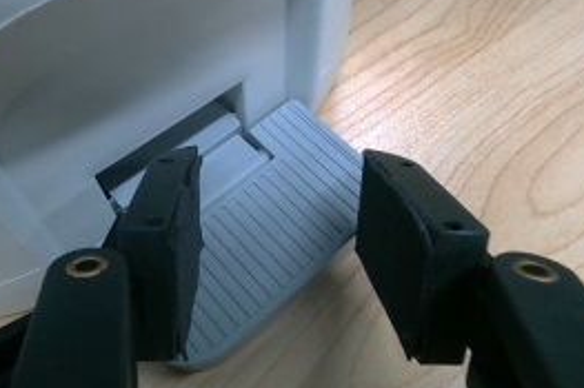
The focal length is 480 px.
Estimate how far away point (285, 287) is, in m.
0.093
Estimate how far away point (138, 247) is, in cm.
7.1
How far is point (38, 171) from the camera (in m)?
0.089
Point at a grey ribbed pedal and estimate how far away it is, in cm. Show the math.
Pixel: (280, 225)
Opposite edges: (197, 369), (330, 129)
Apparent span = √((330 − 197)² + (369 − 129)²) = 274 px
Actual span ≈ 6.0 cm
Depth = focal length × actual span ÷ apparent span = 480 × 6.0 ÷ 274 = 10.5 cm
